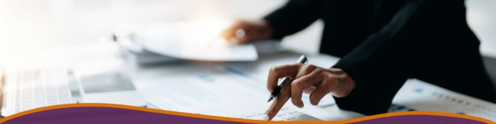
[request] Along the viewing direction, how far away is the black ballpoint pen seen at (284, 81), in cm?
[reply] About 141.0 cm.
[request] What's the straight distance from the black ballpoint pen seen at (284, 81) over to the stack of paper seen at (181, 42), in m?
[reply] About 0.574 m.
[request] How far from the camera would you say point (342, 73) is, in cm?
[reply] About 144.5 cm.
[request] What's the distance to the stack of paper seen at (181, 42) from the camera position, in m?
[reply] About 1.925 m.
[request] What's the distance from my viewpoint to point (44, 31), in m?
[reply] About 2.402 m.
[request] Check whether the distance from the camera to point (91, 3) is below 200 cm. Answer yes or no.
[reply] No.
